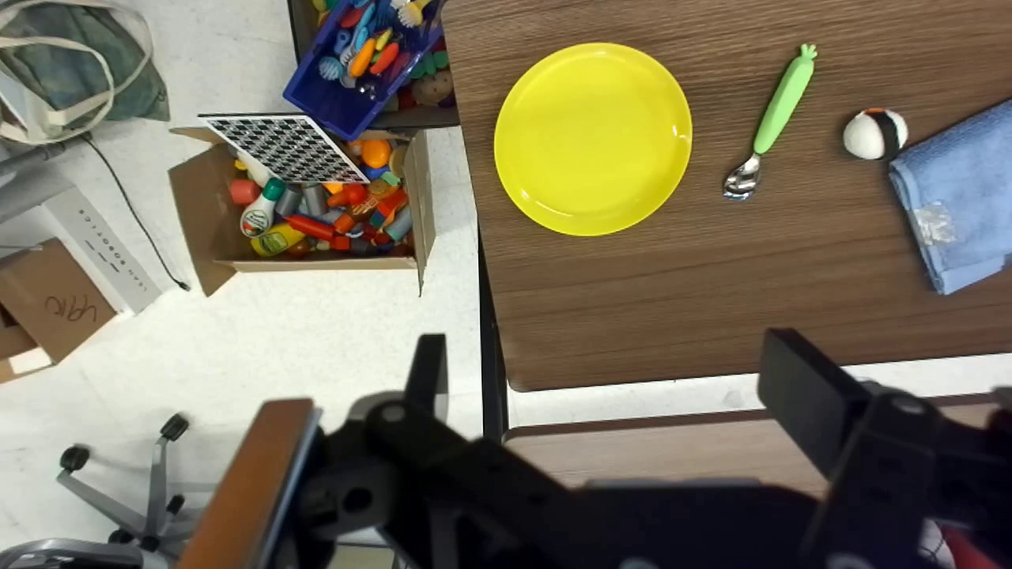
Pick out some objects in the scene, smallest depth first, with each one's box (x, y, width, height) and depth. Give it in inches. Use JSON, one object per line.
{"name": "blue cloth", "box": [889, 100, 123, 195], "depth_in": 21.3}
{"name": "yellow plate", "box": [494, 43, 198, 193], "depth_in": 22.3}
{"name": "green handled spoon", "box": [723, 44, 95, 157], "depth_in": 22.4}
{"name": "blue plastic bin", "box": [283, 0, 162, 141], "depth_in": 40.5}
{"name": "cardboard box", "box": [288, 0, 172, 131], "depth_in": 41.1}
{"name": "cardboard box", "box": [169, 128, 266, 168], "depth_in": 47.0}
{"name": "white bottle", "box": [240, 178, 45, 60], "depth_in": 50.7}
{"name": "cardboard box", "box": [0, 166, 161, 147], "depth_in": 51.1}
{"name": "cardboard box", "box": [0, 239, 116, 123], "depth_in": 51.5}
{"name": "yellow mustard bottle", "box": [251, 223, 54, 34], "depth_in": 52.3}
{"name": "office chair", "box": [56, 413, 141, 148], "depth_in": 72.7}

